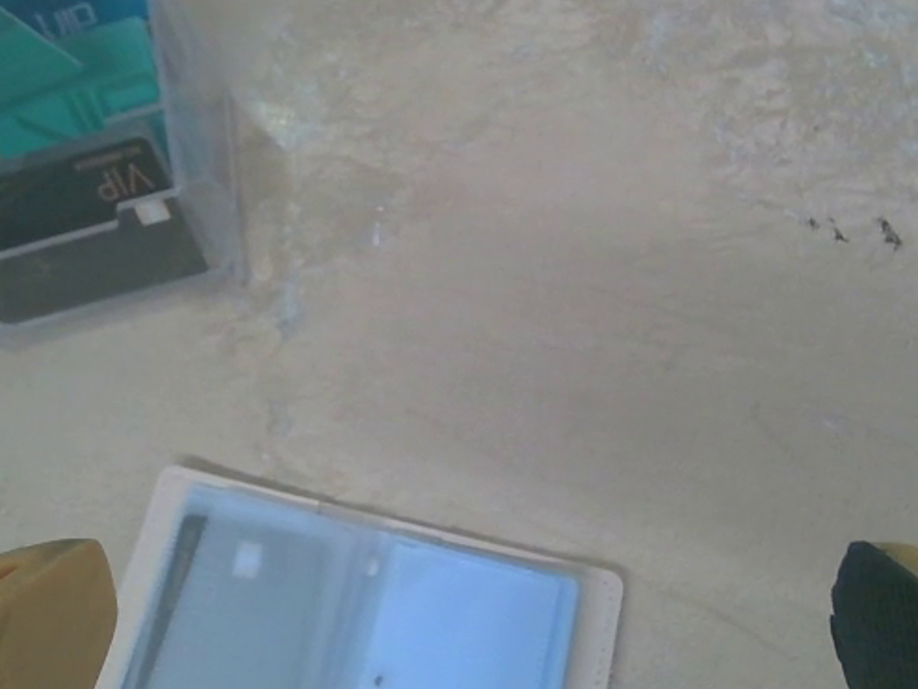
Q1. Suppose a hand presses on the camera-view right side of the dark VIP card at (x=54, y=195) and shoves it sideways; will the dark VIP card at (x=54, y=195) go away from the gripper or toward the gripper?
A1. Away from the gripper

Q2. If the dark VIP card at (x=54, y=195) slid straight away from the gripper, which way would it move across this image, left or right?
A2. Left

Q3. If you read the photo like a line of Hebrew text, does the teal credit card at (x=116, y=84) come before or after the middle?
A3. After

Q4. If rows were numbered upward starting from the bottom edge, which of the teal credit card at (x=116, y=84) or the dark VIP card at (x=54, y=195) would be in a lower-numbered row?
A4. The dark VIP card

